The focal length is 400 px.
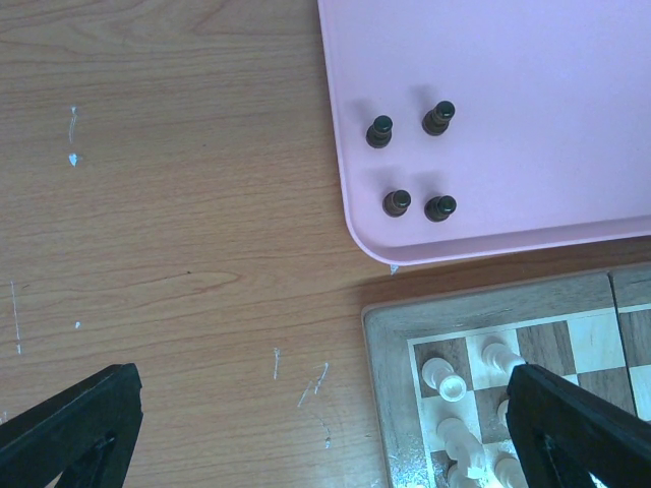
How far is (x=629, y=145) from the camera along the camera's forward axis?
0.828 ft

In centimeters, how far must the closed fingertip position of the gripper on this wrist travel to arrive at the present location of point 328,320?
15.6

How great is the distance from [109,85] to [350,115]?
16.0 centimetres

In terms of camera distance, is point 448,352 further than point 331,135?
No

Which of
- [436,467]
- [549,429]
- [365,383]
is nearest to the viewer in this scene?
[549,429]

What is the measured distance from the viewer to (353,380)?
9.79 inches

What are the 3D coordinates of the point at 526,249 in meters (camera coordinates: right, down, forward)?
(0.123, 0.002, 0.238)

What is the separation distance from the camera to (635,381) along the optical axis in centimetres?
22.2

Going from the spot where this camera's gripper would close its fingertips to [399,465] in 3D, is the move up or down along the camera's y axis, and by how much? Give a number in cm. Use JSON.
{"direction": "down", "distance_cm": 8.9}

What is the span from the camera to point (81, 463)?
0.080 metres

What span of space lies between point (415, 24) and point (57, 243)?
27.3cm

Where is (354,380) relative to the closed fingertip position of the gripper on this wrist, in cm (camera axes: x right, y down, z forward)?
(2.0, 5.0, 15.4)

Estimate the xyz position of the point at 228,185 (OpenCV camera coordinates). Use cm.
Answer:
(-6.0, -3.9, 25.6)

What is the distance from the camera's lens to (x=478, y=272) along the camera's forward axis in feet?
0.826

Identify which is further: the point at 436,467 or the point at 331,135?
the point at 331,135

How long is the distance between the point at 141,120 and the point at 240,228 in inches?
3.81

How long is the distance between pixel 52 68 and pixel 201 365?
219 millimetres

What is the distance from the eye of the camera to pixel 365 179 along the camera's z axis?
25.3 centimetres

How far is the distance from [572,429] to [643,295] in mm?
208

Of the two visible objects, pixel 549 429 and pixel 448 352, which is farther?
pixel 448 352

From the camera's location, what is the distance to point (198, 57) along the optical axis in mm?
260

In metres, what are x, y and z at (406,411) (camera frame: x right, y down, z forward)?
(0.048, 0.093, 0.224)

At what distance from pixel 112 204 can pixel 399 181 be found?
18.5 centimetres

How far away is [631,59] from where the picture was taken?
0.837 ft

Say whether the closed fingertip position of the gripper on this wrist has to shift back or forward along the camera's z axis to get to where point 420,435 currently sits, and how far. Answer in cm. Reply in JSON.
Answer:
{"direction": "forward", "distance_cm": 12.7}

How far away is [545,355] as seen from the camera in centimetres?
22.4

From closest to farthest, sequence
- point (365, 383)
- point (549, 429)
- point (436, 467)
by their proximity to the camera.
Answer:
point (549, 429), point (436, 467), point (365, 383)
